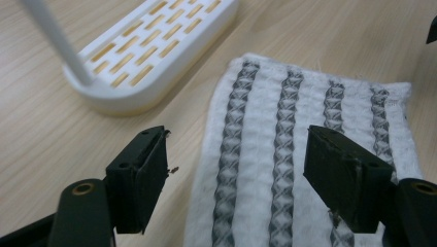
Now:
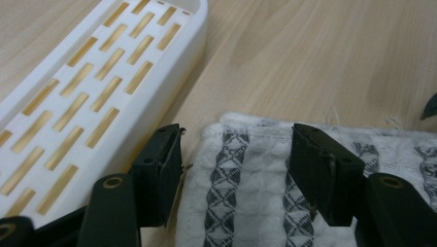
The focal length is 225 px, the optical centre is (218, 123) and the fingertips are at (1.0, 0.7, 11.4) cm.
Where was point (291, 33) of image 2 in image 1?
[295, 17]
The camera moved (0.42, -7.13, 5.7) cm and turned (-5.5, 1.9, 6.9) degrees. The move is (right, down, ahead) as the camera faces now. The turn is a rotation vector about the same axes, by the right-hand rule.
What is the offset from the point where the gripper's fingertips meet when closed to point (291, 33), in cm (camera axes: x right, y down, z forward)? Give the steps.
Same point in image 1: (295, 17)
Lens distortion: small
Corrected for the turn = (295, 17) rotated by (5.5, -1.9, -6.9) degrees = (276, -18)
Parallax in y = -18 − 33 = -51 px
Pixels from centre = -18 − 123 = -141 px
Depth = (focal length × move down − pixels from centre × move ahead) ÷ parallax = (225 × (-7.13) − (-141) × 5.7) ÷ (-51) = (-1604.25 − (-803.7)) ÷ (-51) = -800.55 ÷ (-51) = 15.7 cm
Right of the camera = (x − centre x) × depth ÷ focal length = (291 − 218) × 15.7 ÷ 225 = 5.1 cm
Down from the camera = (y − centre y) × depth ÷ focal length = (33 − 123) × 15.7 ÷ 225 = -6.3 cm
Offset = (right, down, depth) − fingertips = (5.1, -6.3, 15.7) − (1.0, 0.7, 11.4) = (4.1, -7.0, 4.3) cm
Between the fingers? no
